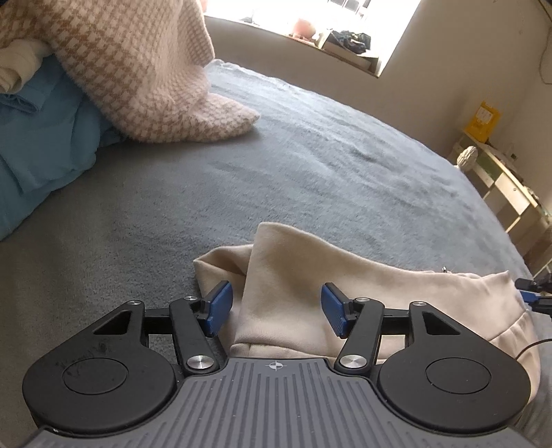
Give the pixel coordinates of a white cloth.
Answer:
[17,69]

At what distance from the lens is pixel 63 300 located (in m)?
0.125

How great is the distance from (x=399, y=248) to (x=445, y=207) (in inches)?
11.60

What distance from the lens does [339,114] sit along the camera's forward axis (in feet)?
2.131

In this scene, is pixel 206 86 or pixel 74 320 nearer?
pixel 74 320

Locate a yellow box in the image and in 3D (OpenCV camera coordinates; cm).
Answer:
(483, 121), at (135.5, -70.0, 117.9)

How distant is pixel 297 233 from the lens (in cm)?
18.5

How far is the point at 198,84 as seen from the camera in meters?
0.330

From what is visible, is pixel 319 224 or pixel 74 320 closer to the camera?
pixel 74 320

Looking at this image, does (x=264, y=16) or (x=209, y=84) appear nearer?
(x=209, y=84)

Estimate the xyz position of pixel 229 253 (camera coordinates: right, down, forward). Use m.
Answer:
(-0.033, 0.018, 0.181)

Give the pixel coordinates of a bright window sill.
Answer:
(279, 26)

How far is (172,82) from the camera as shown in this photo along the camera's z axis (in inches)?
12.31

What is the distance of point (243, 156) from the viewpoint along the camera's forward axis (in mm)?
316

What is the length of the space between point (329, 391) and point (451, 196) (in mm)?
694

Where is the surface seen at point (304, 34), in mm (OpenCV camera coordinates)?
(186, -1323, 1397)

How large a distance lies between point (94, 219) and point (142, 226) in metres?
0.046

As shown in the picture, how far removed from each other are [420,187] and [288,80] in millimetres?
1125

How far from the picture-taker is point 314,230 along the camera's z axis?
10.38 inches

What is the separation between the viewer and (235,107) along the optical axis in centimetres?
36.5
